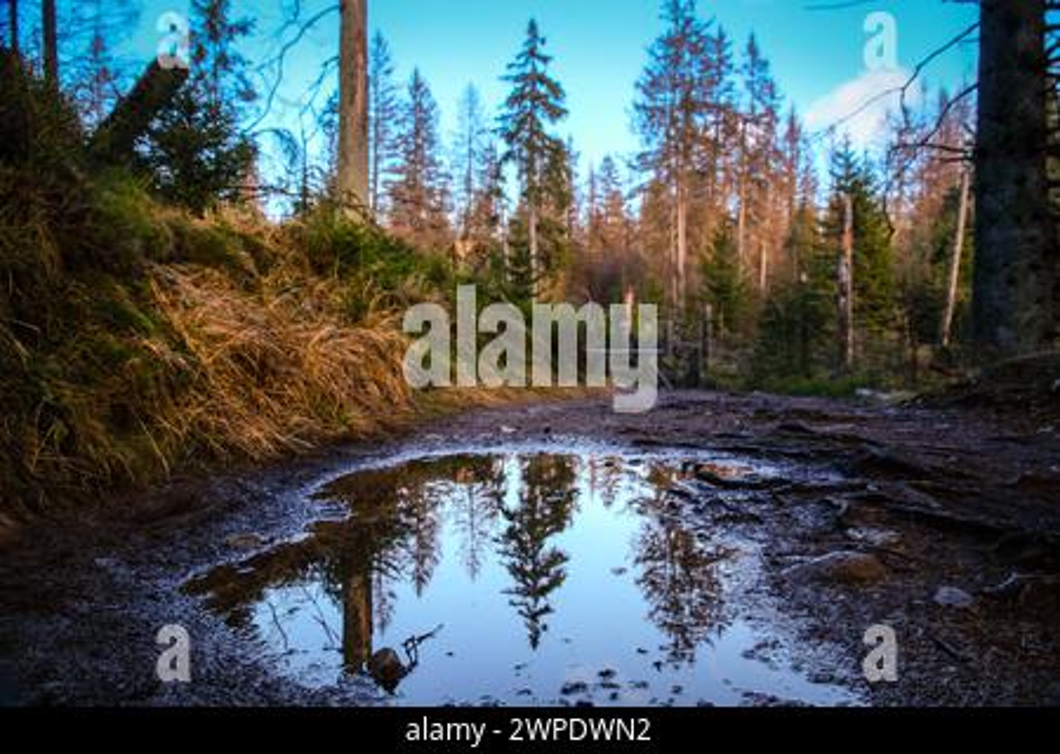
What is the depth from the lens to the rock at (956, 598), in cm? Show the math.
Edges: (934, 594), (974, 602)
Real size across the view ≈ 12.6 cm
Size in the image = √((974 - 934)² + (602 - 594)²) = 41 px
Focal length ≈ 670 px
Distance from the camera = focal length × real size / size in the image = 670 × 12.6 / 41 = 205.9 cm
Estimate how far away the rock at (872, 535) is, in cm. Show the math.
Edges: (845, 534), (900, 538)
Real size across the view ≈ 22.2 cm
Size in the image = √((900 - 845)² + (538 - 534)²) = 55 px
Distance from the camera = focal length × real size / size in the image = 670 × 22.2 / 55 = 270.4 cm
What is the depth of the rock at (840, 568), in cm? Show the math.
Edges: (783, 571), (885, 571)
Real size across the view ≈ 35.9 cm
Size in the image = 885 - 783 = 102 px
Distance from the camera = focal length × real size / size in the image = 670 × 35.9 / 102 = 235.8 cm
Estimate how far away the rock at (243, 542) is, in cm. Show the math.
Edges: (224, 542), (267, 540)
Real size across the view ≈ 17.5 cm
Size in the image = √((267 - 224)² + (542 - 540)²) = 43 px
Distance from the camera = focal length × real size / size in the image = 670 × 17.5 / 43 = 272.7 cm
